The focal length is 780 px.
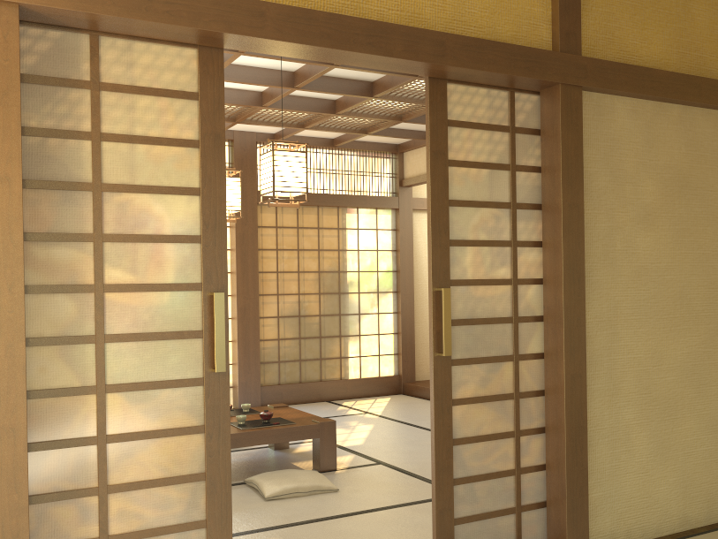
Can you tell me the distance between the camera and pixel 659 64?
4008 millimetres

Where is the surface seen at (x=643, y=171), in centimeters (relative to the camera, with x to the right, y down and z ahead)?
(144, -49, 394)

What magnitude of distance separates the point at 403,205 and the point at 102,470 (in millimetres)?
6931

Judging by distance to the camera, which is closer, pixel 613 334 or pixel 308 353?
pixel 613 334

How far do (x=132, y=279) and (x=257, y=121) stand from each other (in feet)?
16.7

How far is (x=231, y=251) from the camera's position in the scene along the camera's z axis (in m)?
8.54

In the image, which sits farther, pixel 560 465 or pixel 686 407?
pixel 686 407

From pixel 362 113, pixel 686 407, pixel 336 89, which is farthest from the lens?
pixel 362 113

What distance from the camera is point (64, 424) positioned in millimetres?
2755

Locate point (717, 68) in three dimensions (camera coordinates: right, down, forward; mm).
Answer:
(1942, -1088, 4219)

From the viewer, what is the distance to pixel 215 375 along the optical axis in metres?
3.00

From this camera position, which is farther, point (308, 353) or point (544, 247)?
point (308, 353)

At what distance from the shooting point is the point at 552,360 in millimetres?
3668

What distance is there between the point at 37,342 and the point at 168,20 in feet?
3.93

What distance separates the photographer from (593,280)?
12.3ft

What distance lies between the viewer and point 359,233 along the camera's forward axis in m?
9.23

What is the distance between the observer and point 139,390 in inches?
113

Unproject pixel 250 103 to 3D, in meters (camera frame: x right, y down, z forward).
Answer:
(-0.95, -1.45, 6.93)

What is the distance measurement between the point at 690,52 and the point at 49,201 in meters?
3.27

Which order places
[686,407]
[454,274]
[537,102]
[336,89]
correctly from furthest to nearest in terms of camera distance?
1. [336,89]
2. [686,407]
3. [537,102]
4. [454,274]

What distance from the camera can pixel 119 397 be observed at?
9.33 ft

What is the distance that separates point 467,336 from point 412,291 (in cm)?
589

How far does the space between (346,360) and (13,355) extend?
6.70 meters
